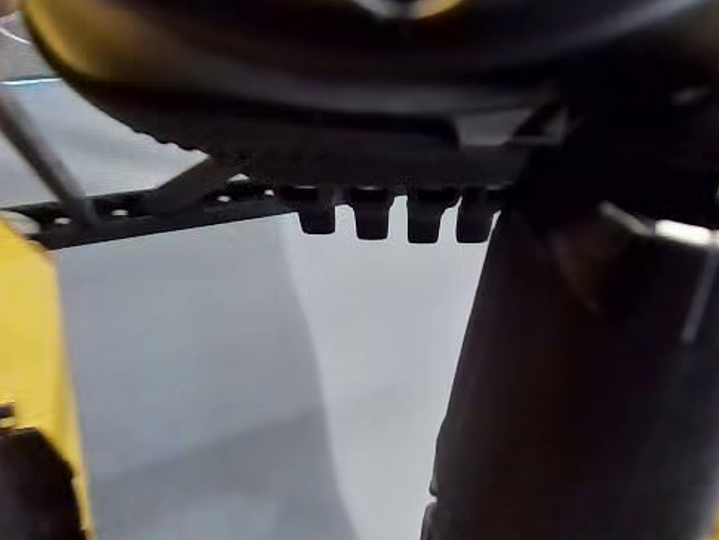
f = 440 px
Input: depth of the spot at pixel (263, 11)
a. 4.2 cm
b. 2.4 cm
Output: a
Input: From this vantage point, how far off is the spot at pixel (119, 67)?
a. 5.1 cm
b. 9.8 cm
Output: a
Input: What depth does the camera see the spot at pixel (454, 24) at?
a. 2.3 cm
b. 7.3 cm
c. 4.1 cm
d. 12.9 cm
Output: c
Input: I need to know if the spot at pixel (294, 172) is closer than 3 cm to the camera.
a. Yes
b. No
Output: b
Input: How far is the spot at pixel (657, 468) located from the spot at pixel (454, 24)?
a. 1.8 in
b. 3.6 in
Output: a
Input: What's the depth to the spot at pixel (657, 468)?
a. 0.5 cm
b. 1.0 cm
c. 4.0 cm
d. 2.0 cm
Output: c
